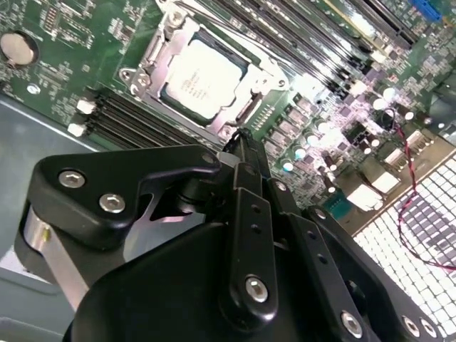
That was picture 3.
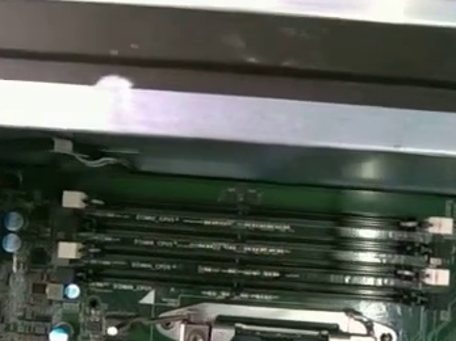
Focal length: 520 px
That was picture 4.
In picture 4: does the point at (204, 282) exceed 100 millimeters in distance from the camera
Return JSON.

{"result": true}

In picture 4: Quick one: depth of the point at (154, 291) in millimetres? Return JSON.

{"result_mm": 220}

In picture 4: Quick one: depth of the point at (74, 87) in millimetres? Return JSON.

{"result_mm": 75}

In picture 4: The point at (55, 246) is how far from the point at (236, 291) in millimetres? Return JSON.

{"result_mm": 81}

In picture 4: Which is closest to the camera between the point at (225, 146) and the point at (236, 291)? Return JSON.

{"result": "point at (225, 146)"}

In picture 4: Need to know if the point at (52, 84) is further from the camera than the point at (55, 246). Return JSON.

{"result": false}

